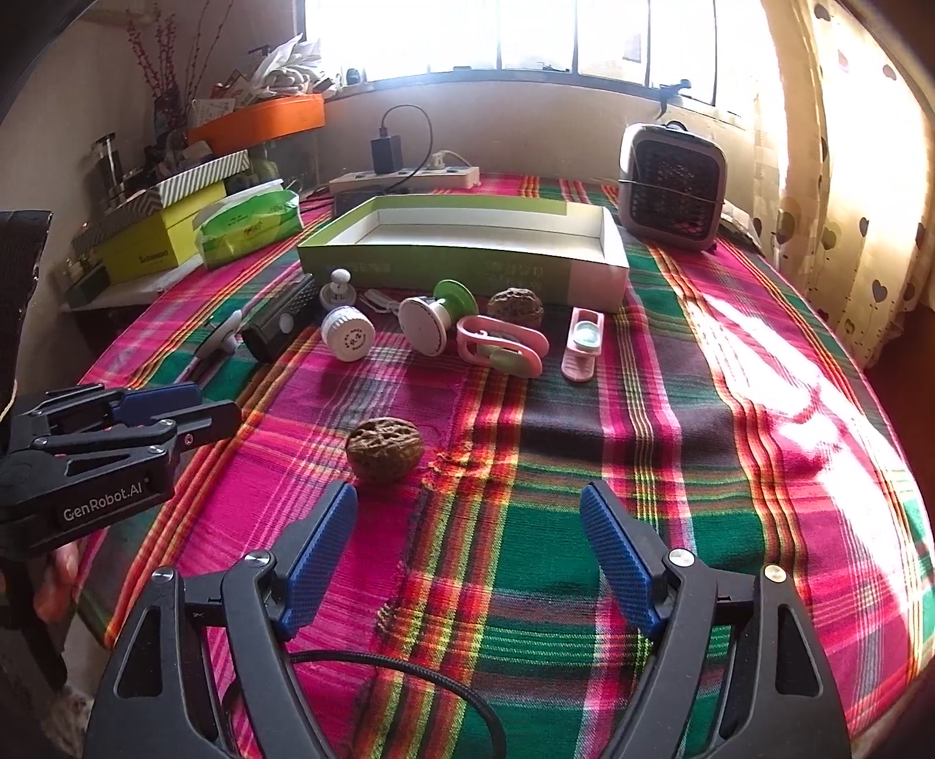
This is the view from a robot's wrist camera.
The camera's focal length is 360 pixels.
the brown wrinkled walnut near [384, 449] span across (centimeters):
2.9
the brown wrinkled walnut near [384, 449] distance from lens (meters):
0.125
